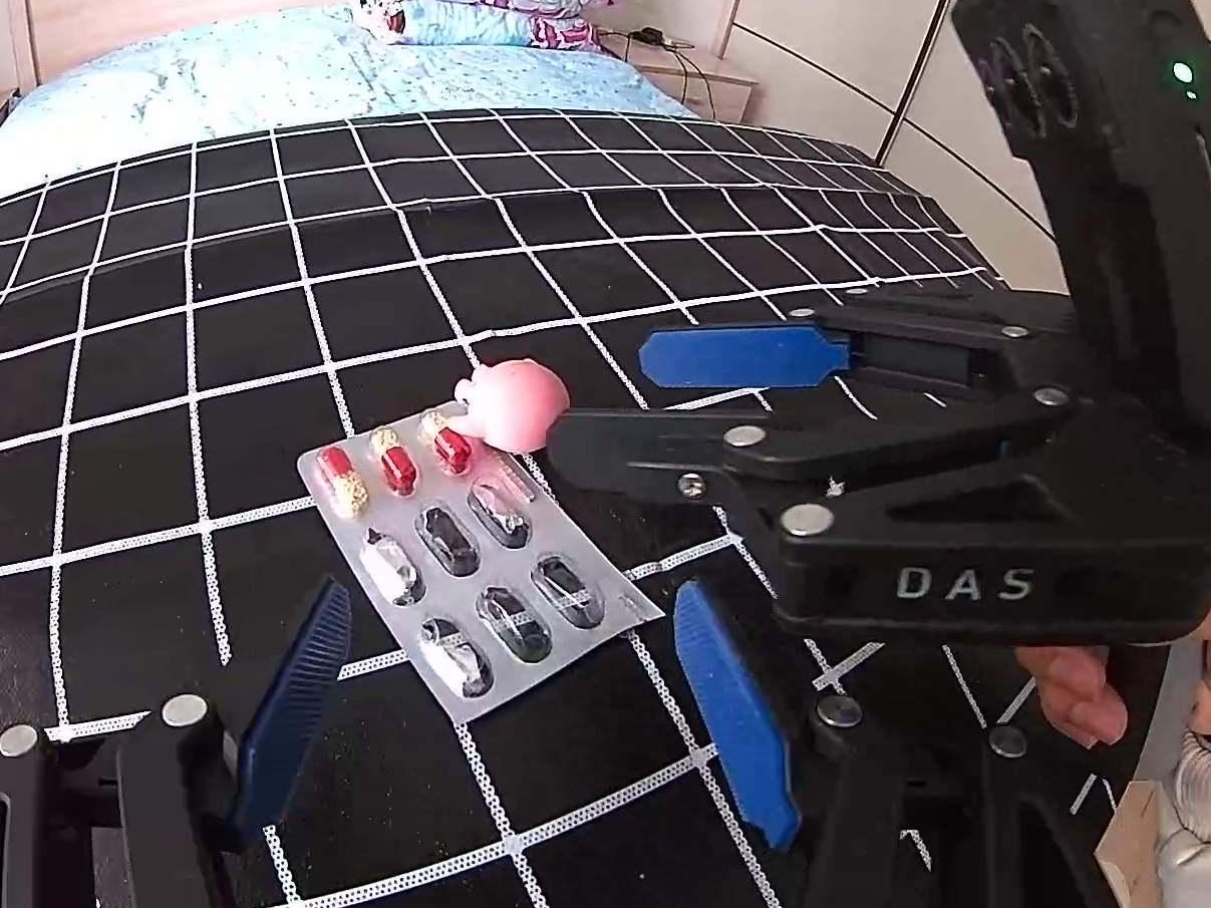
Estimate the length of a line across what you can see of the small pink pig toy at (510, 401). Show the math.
True size ≈ 2.7 cm
Edges: (491, 446), (528, 359)
Apparent size = √((528 − 491)² + (446 − 359)²) = 95 px
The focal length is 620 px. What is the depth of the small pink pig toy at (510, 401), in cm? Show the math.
Depth = focal length × true size ÷ apparent size = 620 × 2.7 ÷ 95 = 17.6 cm
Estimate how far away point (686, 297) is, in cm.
25.3
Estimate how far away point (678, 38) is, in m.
1.90
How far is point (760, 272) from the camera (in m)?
0.28
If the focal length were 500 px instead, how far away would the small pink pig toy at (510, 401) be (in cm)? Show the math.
Depth = focal length × true size ÷ apparent size = 500 × 2.7 ÷ 95 = 14.2 cm
